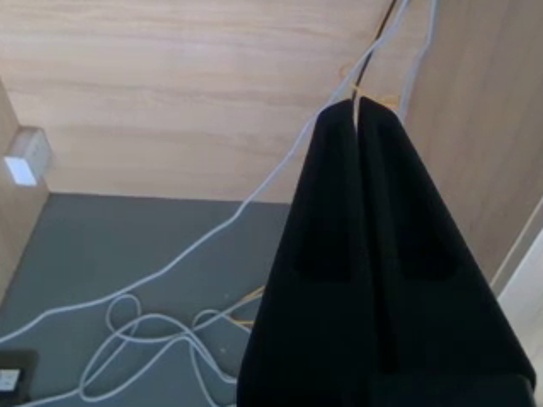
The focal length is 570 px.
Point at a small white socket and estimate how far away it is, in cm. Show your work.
Pixel: (24, 155)
Endpoints: (27, 126), (27, 186)
Span in the image = 186 - 126 = 60 px
Actual span ≈ 10.7 cm
Depth = focal length * actual span / span in the image = 570 * 10.7 / 60 = 101.7 cm
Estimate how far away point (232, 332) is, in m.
1.018
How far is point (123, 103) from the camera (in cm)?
99.4
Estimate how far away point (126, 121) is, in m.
1.030
